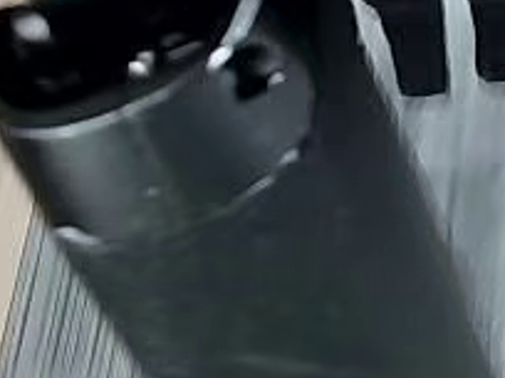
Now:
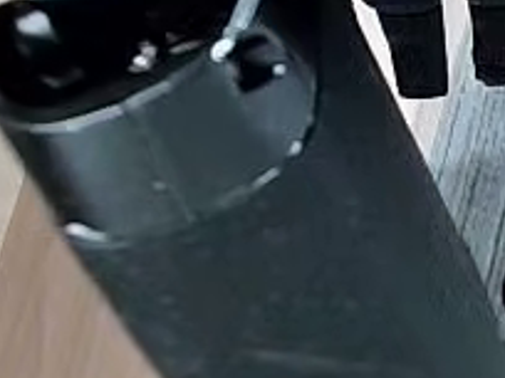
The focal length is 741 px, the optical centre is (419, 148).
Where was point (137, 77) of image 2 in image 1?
on the gripper
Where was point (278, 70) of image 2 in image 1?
on the gripper
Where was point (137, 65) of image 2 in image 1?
on the gripper
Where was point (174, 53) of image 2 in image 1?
on the gripper
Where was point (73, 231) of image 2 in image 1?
on the gripper
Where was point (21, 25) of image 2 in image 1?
on the gripper
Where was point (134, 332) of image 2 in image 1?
on the gripper
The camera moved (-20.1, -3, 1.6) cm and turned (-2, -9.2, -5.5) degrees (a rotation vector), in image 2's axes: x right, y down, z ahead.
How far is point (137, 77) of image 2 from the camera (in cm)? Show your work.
Same point in image 1: it moves with the camera, so can't triangulate
Depth by eye ≈ 6.6 cm
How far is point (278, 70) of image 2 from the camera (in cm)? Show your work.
Same point in image 1: it moves with the camera, so can't triangulate
Depth by eye ≈ 7.1 cm
